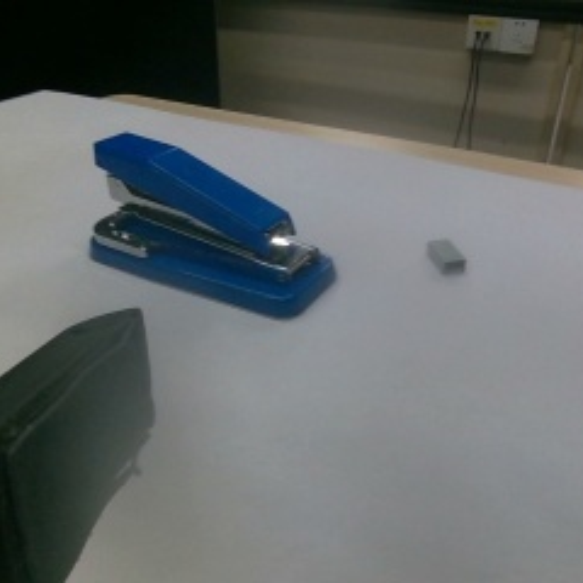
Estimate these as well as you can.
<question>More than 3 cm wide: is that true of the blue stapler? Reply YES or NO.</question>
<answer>YES.</answer>
